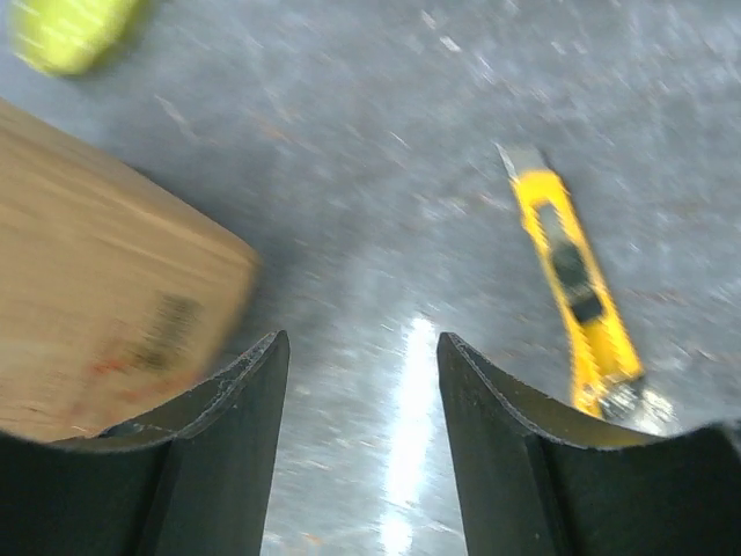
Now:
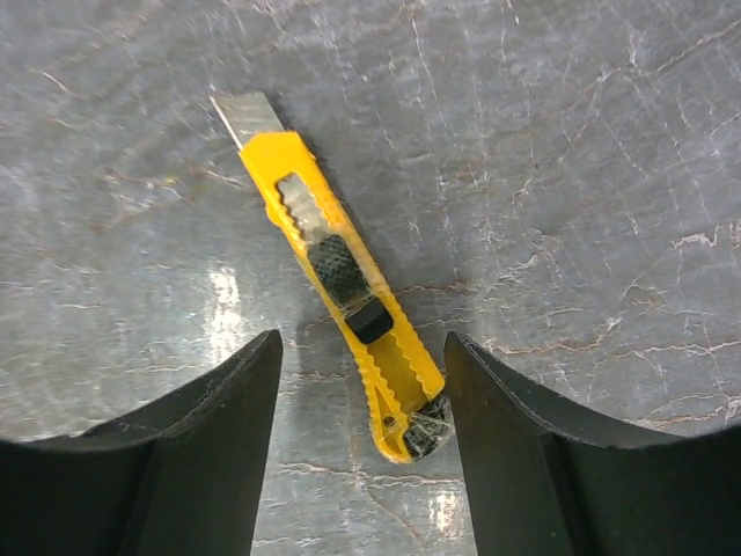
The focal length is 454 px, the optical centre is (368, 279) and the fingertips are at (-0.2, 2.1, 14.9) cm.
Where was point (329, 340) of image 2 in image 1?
[552, 320]
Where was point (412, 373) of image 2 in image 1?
[616, 356]
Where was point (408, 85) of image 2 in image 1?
[644, 146]
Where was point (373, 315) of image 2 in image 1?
[592, 307]
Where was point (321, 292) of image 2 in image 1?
[553, 284]
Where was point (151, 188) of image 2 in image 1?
[445, 205]
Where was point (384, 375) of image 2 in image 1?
[593, 353]
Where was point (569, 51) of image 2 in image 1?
out of view
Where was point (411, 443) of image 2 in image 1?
[604, 406]
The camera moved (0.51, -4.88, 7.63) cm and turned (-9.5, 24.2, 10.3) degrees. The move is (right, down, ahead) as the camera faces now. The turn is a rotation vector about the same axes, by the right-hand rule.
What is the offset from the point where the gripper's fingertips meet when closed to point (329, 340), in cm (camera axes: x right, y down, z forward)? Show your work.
Same point in image 1: (552, 320)
Lens distortion: small
With the camera's turn undone = (552, 320) rotated by (9.5, -24.2, -10.3) degrees = (349, 229)
Disparity in y = 229 − 340 = -111 px
Pixels from centre = 229 − 279 = -50 px
Depth = (focal length × move down − pixels from centre × move ahead) / disparity = (454 × (-4.88) − (-50) × 7.63) / (-111) = (-2215.52 − (-381.5)) / (-111) = -1834.02 / (-111) = 16.5 cm
Right of the camera = (x − centre x) × depth / focal length = (329 − 368) × 16.5 / 454 = -1.4 cm
Down from the camera = (y − centre y) × depth / focal length = (340 − 279) × 16.5 / 454 = 2.2 cm
From the fingertips = (right, down, depth) − fingertips = (-1.4, 2.2, 16.5) − (-0.2, 2.1, 14.9) = (-1.2, 0.1, 1.6) cm
Is that point where the fingertips would close? maybe
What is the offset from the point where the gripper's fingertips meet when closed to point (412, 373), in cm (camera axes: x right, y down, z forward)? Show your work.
Same point in image 1: (616, 356)
Lens distortion: small
With the camera's turn undone = (616, 356) rotated by (9.5, -24.2, -10.3) degrees = (405, 251)
Disparity in y = 251 − 373 = -122 px
Pixels from centre = 251 − 279 = -28 px
Depth = (focal length × move down − pixels from centre × move ahead) / disparity = (454 × (-4.88) − (-28) × 7.63) / (-122) = (-2215.52 − (-213.64)) / (-122) = -2001.88 / (-122) = 16.4 cm
Right of the camera = (x − centre x) × depth / focal length = (412 − 368) × 16.4 / 454 = 1.6 cm
Down from the camera = (y − centre y) × depth / focal length = (373 − 279) × 16.4 / 454 = 3.4 cm
From the fingertips = (right, down, depth) − fingertips = (1.6, 3.4, 16.4) − (-0.2, 2.1, 14.9) = (1.8, 1.3, 1.5) cm
Is that point where the fingertips would close? no
